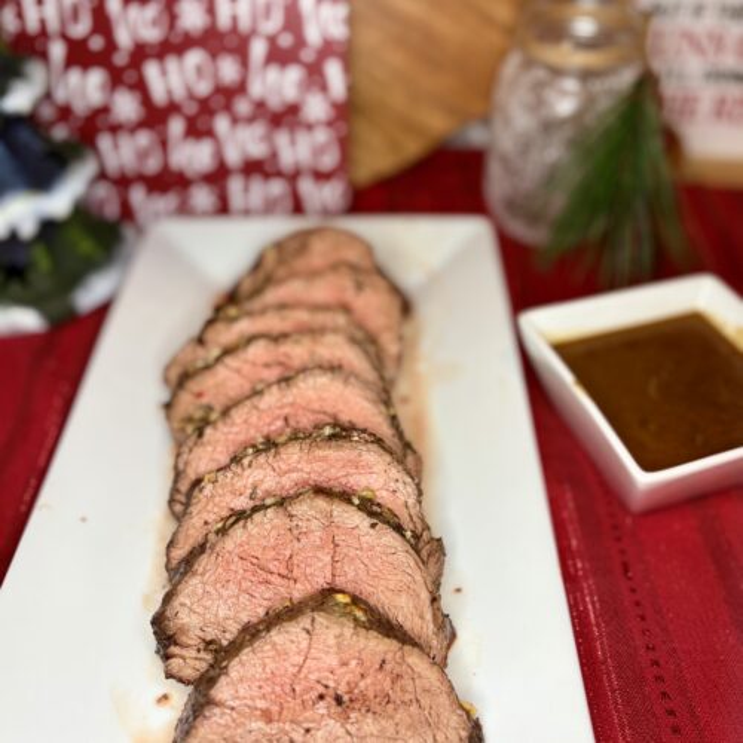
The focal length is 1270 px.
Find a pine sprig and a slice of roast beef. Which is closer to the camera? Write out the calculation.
Pine sprig: at (620, 192), depth ≈ 57.5 cm
Slice of roast beef: at (290, 575), depth ≈ 43.0 cm
Depths: 43.0 < 57.5
Closer: slice of roast beef
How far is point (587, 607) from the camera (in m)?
0.463
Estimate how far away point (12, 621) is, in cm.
44.4
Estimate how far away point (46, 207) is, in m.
0.543
